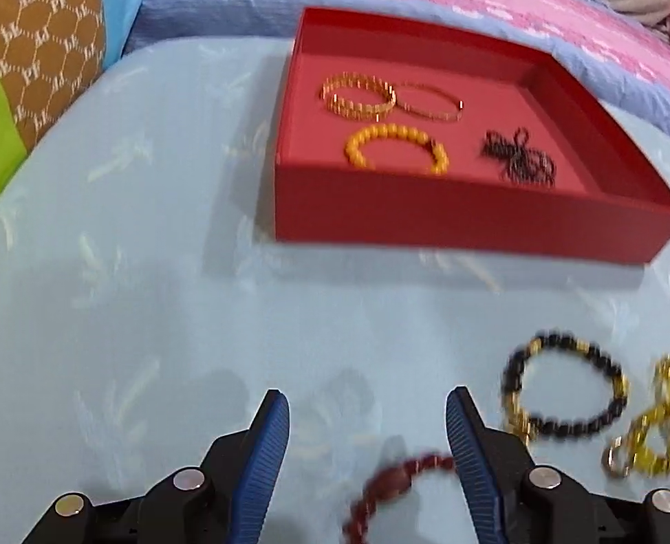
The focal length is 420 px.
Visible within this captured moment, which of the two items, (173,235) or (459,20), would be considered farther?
(459,20)

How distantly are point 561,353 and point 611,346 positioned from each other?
0.118ft

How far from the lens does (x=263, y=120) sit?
274mm

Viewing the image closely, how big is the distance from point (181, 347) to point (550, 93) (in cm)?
37.4

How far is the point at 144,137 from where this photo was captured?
0.251m

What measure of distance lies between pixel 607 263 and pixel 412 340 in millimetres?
146

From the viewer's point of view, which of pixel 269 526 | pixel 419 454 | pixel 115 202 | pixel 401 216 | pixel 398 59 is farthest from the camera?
pixel 398 59

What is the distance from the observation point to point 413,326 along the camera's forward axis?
0.603ft

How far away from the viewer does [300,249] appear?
0.669 feet

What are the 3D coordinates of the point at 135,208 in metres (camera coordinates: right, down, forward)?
(-0.109, -0.035, 0.211)

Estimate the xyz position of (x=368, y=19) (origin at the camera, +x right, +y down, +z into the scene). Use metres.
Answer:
(0.026, -0.222, 0.323)

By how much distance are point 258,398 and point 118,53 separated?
0.390 meters

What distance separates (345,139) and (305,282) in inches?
4.62

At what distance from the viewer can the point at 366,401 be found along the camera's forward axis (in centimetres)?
16.0

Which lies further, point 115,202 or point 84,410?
point 115,202

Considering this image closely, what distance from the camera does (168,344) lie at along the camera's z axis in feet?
0.543

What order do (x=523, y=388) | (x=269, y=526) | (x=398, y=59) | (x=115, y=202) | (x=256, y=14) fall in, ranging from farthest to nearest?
1. (x=256, y=14)
2. (x=398, y=59)
3. (x=115, y=202)
4. (x=523, y=388)
5. (x=269, y=526)

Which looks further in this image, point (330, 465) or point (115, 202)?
point (115, 202)

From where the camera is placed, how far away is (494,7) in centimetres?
48.0

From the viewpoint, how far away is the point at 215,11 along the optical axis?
390 mm

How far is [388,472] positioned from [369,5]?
443 millimetres

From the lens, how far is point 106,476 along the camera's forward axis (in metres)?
0.128

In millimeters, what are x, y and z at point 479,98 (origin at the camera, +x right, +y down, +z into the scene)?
(125, -155, 337)
